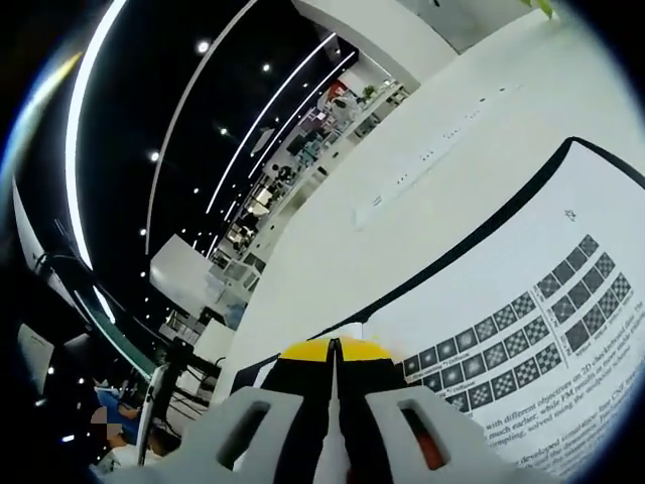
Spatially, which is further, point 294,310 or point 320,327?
point 294,310

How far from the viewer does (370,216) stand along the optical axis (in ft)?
0.829

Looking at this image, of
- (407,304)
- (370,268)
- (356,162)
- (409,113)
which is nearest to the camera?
(407,304)

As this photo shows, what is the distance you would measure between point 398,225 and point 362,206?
117 millimetres

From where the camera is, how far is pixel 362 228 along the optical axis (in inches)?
9.83

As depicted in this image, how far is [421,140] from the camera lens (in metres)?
0.262

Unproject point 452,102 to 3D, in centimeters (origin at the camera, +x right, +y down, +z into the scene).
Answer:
(20.2, -24.1, 25.1)

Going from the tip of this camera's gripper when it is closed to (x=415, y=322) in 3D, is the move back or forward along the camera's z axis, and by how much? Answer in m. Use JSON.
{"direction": "back", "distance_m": 0.028}

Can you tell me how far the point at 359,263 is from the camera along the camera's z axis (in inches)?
8.10

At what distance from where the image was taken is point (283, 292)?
13.85 inches

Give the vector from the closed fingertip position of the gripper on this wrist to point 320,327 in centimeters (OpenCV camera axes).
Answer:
(-1.3, 1.3, 6.3)

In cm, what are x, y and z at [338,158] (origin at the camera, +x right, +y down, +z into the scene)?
(7.4, -87.9, 200.0)

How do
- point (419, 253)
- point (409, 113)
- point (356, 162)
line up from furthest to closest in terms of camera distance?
1. point (356, 162)
2. point (409, 113)
3. point (419, 253)

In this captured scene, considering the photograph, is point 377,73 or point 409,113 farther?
point 377,73

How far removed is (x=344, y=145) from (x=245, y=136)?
355.8 cm

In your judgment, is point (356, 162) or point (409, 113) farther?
point (356, 162)

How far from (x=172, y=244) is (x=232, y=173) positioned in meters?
2.454

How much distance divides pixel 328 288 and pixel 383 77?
24.363 feet

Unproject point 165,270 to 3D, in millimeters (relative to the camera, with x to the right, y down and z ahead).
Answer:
(-3342, 480, 3361)

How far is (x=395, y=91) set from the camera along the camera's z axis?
159.7cm

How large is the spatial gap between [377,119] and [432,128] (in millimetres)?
4588

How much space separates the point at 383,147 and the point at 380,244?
0.309 meters

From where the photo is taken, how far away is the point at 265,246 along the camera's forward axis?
262.2 centimetres

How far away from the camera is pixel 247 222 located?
4837 millimetres

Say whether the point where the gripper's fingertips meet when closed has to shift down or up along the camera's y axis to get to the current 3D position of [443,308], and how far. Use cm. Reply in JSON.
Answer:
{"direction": "up", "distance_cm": 3.3}

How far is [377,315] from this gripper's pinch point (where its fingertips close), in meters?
0.032

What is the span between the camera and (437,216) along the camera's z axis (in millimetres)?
147
